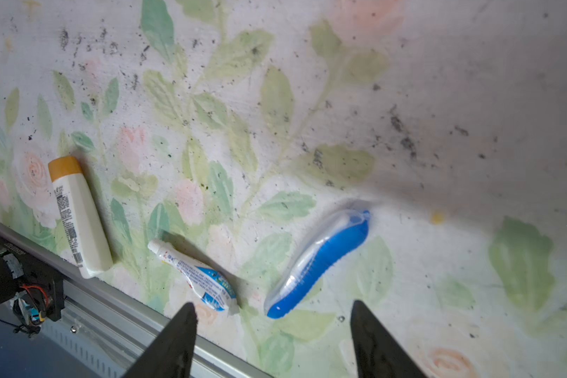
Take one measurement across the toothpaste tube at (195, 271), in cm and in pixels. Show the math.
Actual size ≈ 8.6 cm
Edges: (165, 242), (237, 311)
Size in pixels = sqrt((237 - 165)^2 + (311 - 242)^2) = 100 px
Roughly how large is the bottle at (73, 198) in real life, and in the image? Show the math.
Actual size ≈ 11.6 cm
Edges: (60, 158), (98, 274)
Size in pixels = sqrt((98 - 60)^2 + (274 - 158)^2) = 122 px
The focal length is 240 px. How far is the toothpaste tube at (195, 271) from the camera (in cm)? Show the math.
Distance = focal length * actual size / size in pixels = 240 * 8.6 / 100 = 20.6 cm
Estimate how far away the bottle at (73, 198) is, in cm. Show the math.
Distance = focal length * actual size / size in pixels = 240 * 11.6 / 122 = 22.8 cm
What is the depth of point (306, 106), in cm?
16.2
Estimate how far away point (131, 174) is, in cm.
23.3
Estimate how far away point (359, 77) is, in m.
0.147
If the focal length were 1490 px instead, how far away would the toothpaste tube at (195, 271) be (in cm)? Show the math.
Distance = focal length * actual size / size in pixels = 1490 * 8.6 / 100 = 128.1 cm
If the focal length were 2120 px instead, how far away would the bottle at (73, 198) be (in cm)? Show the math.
Distance = focal length * actual size / size in pixels = 2120 * 11.6 / 122 = 201.6 cm
